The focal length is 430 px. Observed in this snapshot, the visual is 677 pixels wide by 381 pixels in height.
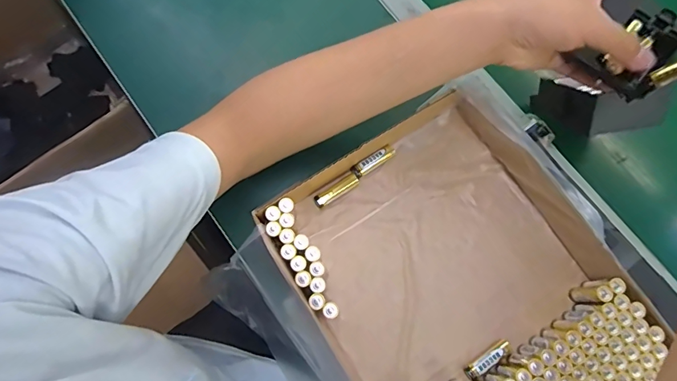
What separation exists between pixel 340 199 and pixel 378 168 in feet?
0.171

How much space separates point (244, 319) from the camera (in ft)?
1.534

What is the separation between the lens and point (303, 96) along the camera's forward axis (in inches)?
14.28

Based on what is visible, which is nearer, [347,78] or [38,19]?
[347,78]

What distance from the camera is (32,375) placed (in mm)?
213

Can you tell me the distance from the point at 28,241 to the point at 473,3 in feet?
1.105

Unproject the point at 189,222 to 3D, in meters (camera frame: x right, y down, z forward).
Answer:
(-0.120, 0.026, 0.346)

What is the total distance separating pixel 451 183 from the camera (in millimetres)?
452

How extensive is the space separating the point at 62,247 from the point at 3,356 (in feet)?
0.206

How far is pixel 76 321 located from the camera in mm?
247

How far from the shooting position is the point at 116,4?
58.4 cm

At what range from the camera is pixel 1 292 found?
215 millimetres

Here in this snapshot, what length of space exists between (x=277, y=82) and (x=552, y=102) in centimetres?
28.8

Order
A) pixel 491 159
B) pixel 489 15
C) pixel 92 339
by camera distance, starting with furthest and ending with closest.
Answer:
pixel 491 159
pixel 489 15
pixel 92 339

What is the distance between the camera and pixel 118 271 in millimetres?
287

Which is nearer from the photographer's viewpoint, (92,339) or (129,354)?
(92,339)

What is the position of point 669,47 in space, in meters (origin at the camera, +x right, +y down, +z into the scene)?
(0.273, -0.118, 0.354)

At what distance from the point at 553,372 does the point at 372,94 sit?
0.927 feet

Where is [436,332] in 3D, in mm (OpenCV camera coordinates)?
(97, 139, 423)

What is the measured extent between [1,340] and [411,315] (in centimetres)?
32.2

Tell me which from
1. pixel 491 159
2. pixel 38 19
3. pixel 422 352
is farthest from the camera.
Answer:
pixel 38 19

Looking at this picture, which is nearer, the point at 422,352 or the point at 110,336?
the point at 110,336

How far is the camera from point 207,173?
0.340 meters
